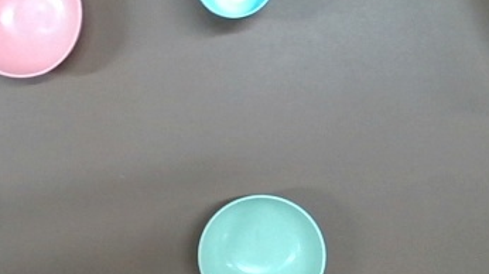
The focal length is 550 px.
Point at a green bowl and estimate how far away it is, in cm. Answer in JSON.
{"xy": [263, 254], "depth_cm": 63.1}
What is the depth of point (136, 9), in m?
0.600
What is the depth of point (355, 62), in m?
0.589
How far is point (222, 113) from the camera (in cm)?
61.2
